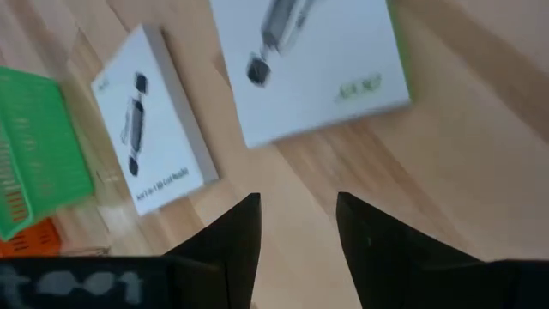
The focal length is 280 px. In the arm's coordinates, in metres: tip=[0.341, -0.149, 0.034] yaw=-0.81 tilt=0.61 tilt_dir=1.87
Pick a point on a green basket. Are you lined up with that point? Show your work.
Green basket: at (45, 175)
Spot straight below the gripper: (338, 187)
Error right in the picture: about -0.255 m
Error up in the picture: about -0.008 m (measured in the arm's xy plane; from this camera angle, the point appears above the landing spot)
Picture right, in the arm's axes = (cos(yaw), sin(yaw)) = (cos(-0.81), sin(-0.81)) = (0.689, -0.724)
Picture up, in the arm's axes = (-sin(yaw), cos(yaw)) = (0.724, 0.689)
Move = error right * picture right + error up * picture up = -0.255 * (0.689, -0.724) + (-0.008) * (0.724, 0.689) = (-0.181, 0.179) m
Goal = tip + move = (0.341, -0.149) + (-0.181, 0.179) = (0.160, 0.030) m
Length of the move = sqrt((-0.181)^2 + 0.179^2) = 0.255 m
Lined up (within 0.02 m)? 0.255 >= 0.02, so no
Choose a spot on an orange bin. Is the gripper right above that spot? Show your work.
Orange bin: at (37, 241)
Spot straight below the gripper: (338, 187)
Error right in the picture: about -0.368 m
Error up in the picture: about -0.101 m
Picture right, in the arm's axes = (cos(yaw), sin(yaw)) = (cos(-0.81), sin(-0.81)) = (0.689, -0.724)
Picture up, in the arm's axes = (-sin(yaw), cos(yaw)) = (0.724, 0.689)
Move = error right * picture right + error up * picture up = -0.368 * (0.689, -0.724) + (-0.101) * (0.724, 0.689) = (-0.327, 0.197) m
Goal = tip + move = (0.341, -0.149) + (-0.327, 0.197) = (0.014, 0.048) m
Length of the move = sqrt((-0.327)^2 + 0.197^2) = 0.382 m
Lined up (within 0.02 m)? 0.382 >= 0.02, so no
